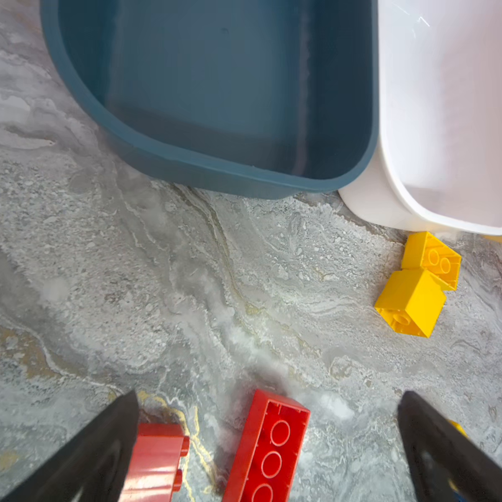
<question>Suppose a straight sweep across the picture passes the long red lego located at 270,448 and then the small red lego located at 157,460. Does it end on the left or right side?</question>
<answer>left</answer>
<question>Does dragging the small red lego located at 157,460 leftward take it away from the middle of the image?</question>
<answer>yes</answer>
